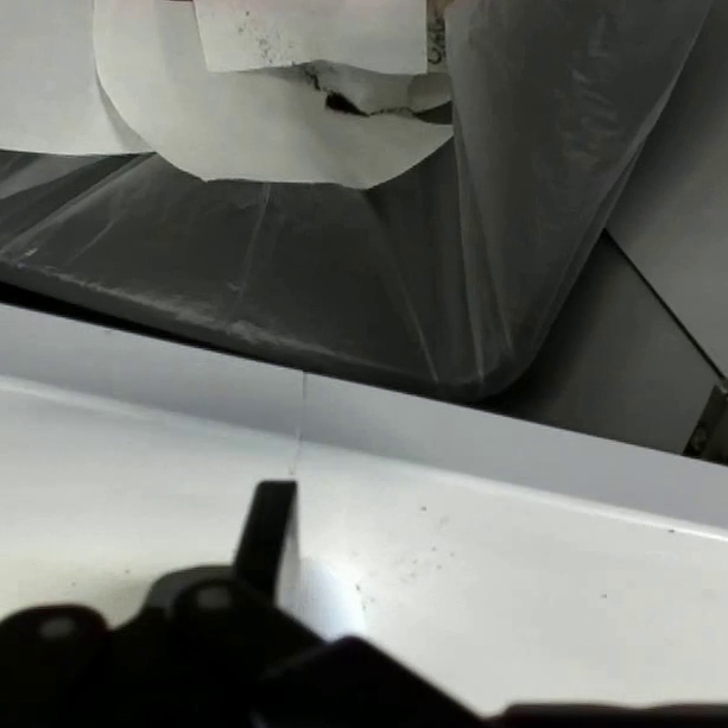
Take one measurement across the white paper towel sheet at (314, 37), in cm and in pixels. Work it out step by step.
Real span ≈ 16.3 cm
Endpoints: (201, 37), (426, 37)
Apparent span = 426 − 201 = 225 px
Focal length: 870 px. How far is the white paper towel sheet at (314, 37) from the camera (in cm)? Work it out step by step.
Distance from the camera = focal length × real span ÷ apparent span = 870 × 16.3 ÷ 225 = 63.0 cm
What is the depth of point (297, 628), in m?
0.109
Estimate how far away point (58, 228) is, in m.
0.530
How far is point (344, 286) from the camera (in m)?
0.578
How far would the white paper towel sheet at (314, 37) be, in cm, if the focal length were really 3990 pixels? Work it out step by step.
Distance from the camera = focal length × real span ÷ apparent span = 3990 × 16.3 ÷ 225 = 289.1 cm
